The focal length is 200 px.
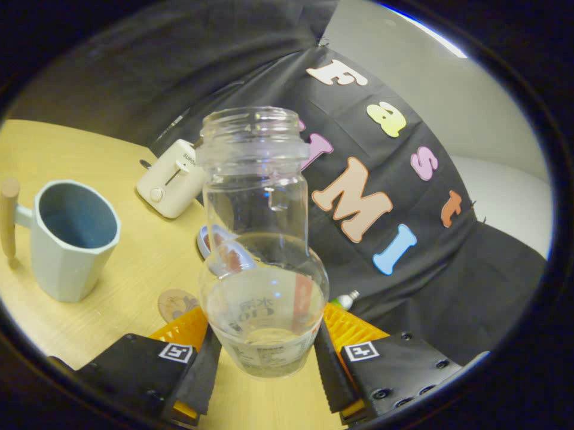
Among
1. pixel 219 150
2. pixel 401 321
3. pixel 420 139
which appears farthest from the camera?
pixel 420 139

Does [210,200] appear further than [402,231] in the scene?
No

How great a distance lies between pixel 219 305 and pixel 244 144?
7.6cm

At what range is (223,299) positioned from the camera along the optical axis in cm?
7.3

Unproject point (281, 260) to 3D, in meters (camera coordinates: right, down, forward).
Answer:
(-0.002, 0.021, 0.076)

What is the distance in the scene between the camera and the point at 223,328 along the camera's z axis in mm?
72

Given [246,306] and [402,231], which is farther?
[402,231]

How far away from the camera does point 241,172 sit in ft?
0.216

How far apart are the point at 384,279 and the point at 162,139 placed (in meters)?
1.384

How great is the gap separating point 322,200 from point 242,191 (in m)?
0.818

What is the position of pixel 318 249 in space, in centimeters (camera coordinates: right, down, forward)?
(14.6, 17.9, 86.4)

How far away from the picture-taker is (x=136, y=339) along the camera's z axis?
0.053 m

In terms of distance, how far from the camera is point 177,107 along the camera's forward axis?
65.1 centimetres

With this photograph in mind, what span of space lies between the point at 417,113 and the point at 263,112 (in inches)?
59.79

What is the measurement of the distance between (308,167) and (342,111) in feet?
1.502

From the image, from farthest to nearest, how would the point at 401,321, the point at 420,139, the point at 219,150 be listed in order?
the point at 420,139 → the point at 401,321 → the point at 219,150

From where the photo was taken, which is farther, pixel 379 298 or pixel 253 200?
pixel 379 298

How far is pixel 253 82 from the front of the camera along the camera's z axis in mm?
842

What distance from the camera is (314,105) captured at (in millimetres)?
893

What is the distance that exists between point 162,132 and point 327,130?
0.812 meters

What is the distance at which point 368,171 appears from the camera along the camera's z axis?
35.06 inches

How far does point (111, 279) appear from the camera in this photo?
0.163 metres

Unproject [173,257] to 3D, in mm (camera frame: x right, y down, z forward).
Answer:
(-219, 93, 326)
